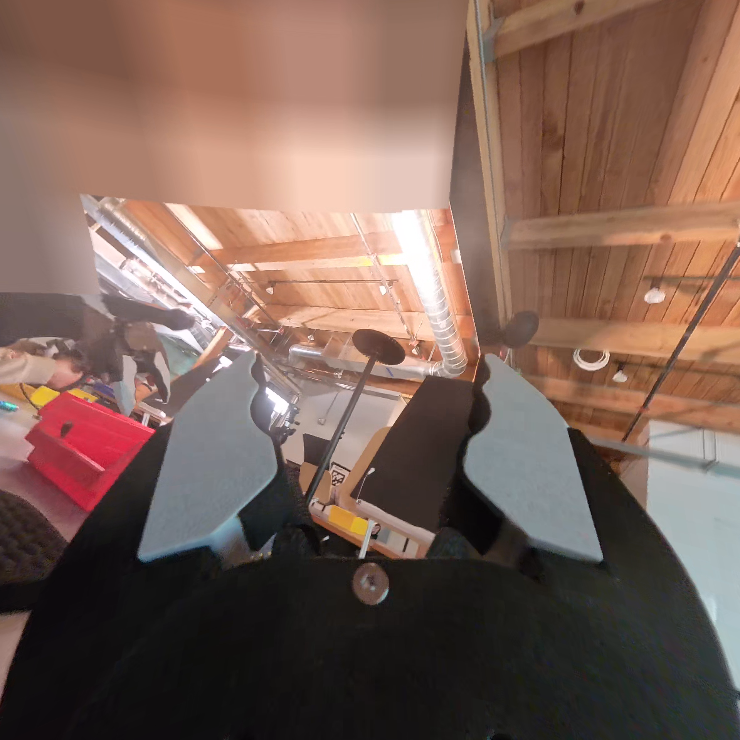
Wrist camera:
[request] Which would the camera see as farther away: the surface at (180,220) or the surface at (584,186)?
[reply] The surface at (180,220)
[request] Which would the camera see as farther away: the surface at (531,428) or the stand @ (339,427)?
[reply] The stand @ (339,427)
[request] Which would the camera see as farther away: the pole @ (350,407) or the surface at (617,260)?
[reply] The surface at (617,260)
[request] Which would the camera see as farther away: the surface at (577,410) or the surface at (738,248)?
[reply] The surface at (577,410)
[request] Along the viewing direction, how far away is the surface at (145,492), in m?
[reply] 0.07 m
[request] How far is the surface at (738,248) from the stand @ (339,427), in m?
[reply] 2.56 m
